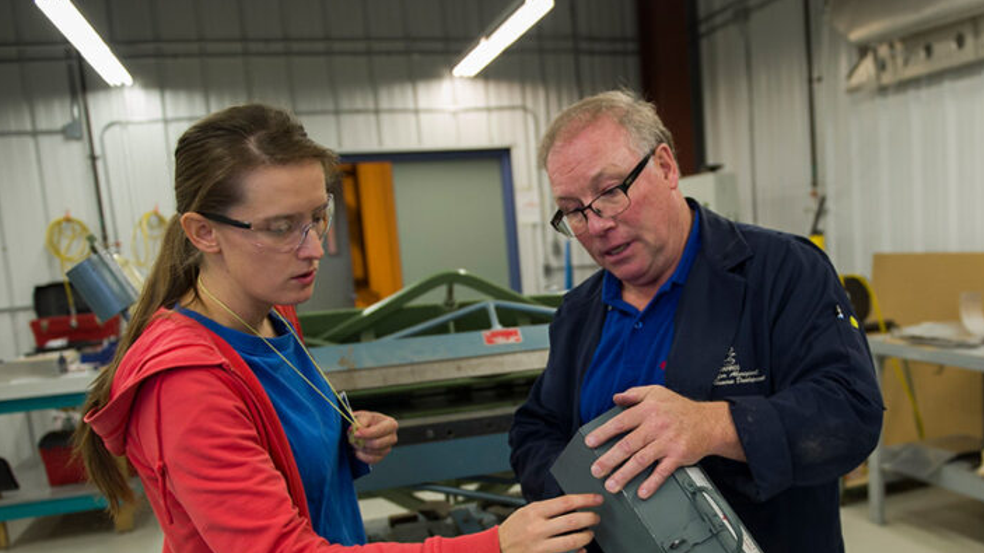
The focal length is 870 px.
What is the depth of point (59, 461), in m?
4.684
